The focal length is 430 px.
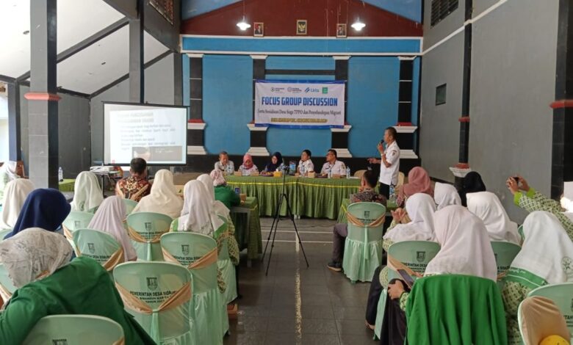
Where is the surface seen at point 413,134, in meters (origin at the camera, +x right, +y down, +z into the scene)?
(3.02, -0.90, 10.22)

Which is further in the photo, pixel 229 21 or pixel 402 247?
pixel 229 21

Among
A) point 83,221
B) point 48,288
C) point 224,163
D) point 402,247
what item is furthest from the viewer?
point 224,163

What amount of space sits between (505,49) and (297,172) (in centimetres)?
382

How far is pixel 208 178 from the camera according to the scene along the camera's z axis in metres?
3.77

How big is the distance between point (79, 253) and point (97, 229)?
20 centimetres

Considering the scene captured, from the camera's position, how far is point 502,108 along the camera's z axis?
6230mm

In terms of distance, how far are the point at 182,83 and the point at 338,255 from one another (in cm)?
714

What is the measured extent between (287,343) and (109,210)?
153cm

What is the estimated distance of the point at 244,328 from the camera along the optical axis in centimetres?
324

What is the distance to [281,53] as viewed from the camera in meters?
10.2

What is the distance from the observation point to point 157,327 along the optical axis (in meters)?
2.14

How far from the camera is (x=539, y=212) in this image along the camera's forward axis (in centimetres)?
213

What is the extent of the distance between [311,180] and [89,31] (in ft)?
15.4

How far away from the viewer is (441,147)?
875 centimetres

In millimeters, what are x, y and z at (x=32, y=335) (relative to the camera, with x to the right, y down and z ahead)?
(-778, 501, 1313)

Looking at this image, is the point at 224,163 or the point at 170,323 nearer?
the point at 170,323

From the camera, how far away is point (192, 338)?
2.40 metres

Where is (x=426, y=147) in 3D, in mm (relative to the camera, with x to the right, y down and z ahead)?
(3191, -561, 9773)

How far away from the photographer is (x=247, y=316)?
3459mm

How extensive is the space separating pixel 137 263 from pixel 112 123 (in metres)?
4.95

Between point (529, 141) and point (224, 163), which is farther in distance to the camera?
point (224, 163)

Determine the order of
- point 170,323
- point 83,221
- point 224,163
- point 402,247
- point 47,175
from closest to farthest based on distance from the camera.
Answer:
point 170,323 < point 402,247 < point 83,221 < point 47,175 < point 224,163
